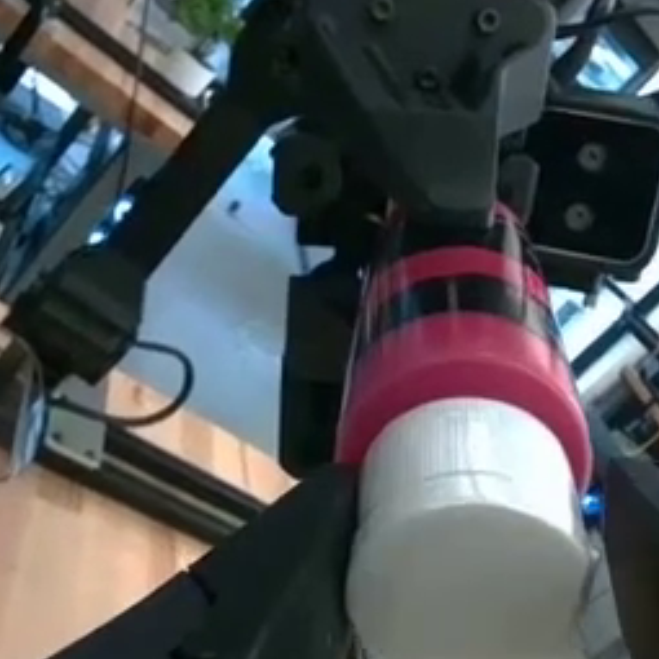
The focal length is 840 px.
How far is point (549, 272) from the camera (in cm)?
26.0
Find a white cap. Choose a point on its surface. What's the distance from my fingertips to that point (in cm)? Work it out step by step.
Where the fingertips would meet: at (501, 507), depth ~ 10.9 cm
White cap: at (471, 554), depth ~ 8.9 cm
Ahead = object depth - fingertip depth = 8.9 - 10.9 = -2.0 cm
Right of the fingertips ~ -0.5 cm
Down from the fingertips ~ 0.2 cm
Distance = sqrt(ahead**2 + right**2 + down**2) = sqrt((-2.0)**2 + (-0.5)**2 + 0.2**2) = 2.1 cm
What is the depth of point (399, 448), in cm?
10.0
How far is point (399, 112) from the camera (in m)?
0.165
